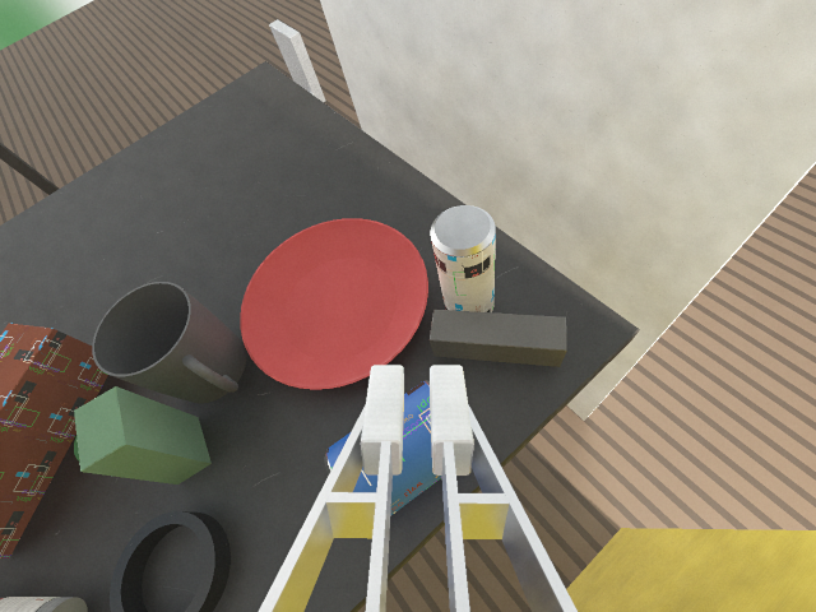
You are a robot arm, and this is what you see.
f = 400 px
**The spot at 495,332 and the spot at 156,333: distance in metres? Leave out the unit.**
0.360

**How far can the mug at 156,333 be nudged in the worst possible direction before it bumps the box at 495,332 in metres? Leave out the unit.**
0.196

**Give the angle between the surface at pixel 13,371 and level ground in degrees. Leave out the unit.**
0

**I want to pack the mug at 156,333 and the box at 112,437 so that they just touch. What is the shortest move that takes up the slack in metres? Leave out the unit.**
0.010

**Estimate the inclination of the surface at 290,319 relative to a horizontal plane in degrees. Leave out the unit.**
2

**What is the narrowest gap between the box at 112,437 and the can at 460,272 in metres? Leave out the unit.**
0.287

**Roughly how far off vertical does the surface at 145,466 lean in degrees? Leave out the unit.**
0

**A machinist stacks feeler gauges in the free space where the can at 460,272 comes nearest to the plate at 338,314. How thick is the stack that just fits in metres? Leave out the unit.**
0.015

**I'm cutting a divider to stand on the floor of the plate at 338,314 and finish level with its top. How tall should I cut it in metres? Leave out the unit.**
0.027

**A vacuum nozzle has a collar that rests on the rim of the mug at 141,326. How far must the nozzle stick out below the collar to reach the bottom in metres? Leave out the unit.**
0.104

